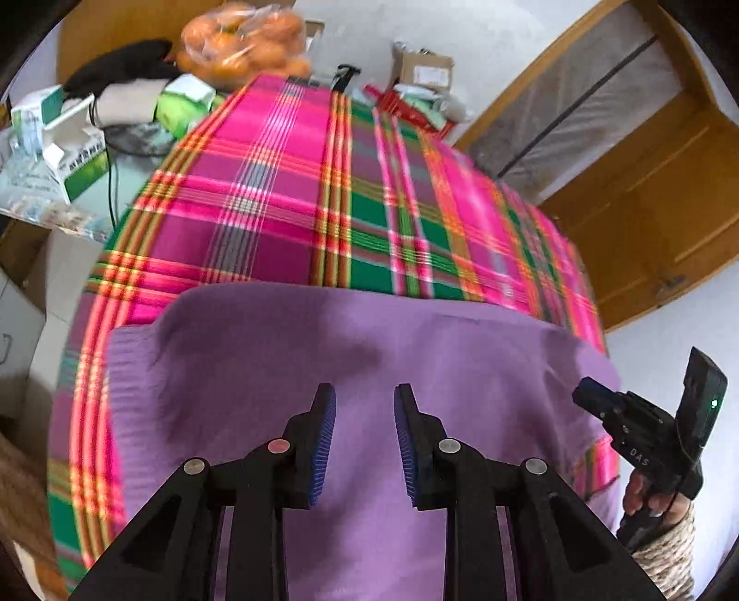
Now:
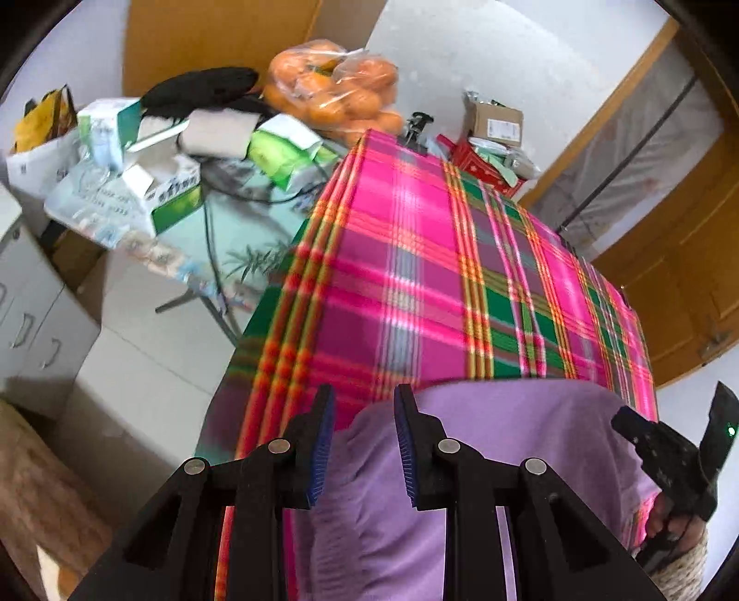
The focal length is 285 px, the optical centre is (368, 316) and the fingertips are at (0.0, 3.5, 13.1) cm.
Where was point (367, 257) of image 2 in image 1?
[217, 173]
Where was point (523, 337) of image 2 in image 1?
[398, 239]
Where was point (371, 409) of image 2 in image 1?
[179, 296]
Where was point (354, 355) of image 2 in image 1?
[186, 256]
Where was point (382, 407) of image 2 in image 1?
[189, 293]
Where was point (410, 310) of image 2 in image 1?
[252, 213]
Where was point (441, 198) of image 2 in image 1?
[319, 120]
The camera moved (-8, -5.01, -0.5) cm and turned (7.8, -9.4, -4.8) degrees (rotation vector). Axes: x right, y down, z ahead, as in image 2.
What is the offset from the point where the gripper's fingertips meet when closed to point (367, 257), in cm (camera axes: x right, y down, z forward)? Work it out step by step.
Same point in image 1: (217, 173)
Lens distortion: too large to triangulate
Depth ≈ 22.3 cm
Right of the camera = (x - centre x) · depth / focal length = (367 - 368) · 22.3 / 285 = -0.1 cm
Down from the camera = (y - centre y) · depth / focal length = (257 - 316) · 22.3 / 285 = -4.6 cm
Offset = (right, down, depth) - fingertips = (-0.1, -4.6, 22.3) - (0.0, 3.5, 13.1) = (-0.1, -8.1, 9.2) cm
Between the fingers? no
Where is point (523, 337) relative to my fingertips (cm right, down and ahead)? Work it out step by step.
Same point in image 1: (398, 239)
Lens distortion: too large to triangulate
Depth ≈ 25.0 cm
Right of the camera ≈ 15.2 cm
Down from the camera ≈ 2.0 cm
Offset = (right, down, depth) - fingertips = (15.2, 2.0, 25.0) - (0.0, 3.5, 13.1) = (15.2, -1.5, 11.9) cm
Between the fingers? no
